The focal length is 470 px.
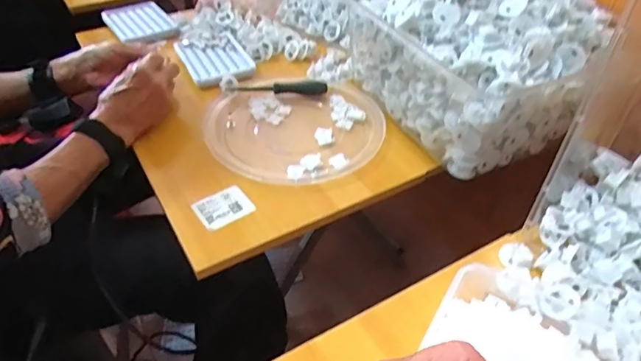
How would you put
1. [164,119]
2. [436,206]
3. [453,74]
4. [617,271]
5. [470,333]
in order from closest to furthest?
[470,333], [617,271], [453,74], [164,119], [436,206]

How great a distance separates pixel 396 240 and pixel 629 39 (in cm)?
61.5

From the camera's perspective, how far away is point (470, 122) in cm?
50.6

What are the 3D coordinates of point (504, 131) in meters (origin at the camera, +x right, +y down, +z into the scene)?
(0.205, -0.055, 0.528)

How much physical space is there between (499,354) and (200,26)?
71.4cm

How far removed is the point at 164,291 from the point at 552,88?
48.5cm

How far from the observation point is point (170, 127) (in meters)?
0.656

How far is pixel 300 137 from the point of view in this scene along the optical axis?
631 mm

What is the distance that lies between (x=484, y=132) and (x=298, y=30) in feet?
1.476

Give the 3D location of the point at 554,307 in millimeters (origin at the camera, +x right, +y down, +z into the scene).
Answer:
(213, 116, 432)

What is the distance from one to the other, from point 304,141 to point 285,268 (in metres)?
0.333

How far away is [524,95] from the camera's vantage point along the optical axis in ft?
1.603

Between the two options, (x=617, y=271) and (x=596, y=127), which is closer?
(x=617, y=271)

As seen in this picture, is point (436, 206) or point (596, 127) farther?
point (436, 206)

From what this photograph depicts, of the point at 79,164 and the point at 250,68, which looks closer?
the point at 79,164

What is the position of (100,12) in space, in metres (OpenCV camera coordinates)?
(-0.419, -0.321, 0.905)

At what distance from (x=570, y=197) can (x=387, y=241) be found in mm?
576

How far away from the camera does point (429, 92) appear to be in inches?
21.98

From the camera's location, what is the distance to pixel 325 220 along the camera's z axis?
537 mm

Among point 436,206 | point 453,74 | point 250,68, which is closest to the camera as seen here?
point 453,74

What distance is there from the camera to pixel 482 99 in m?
0.508

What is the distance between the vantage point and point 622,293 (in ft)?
1.419

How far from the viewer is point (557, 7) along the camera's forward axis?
1.840 ft
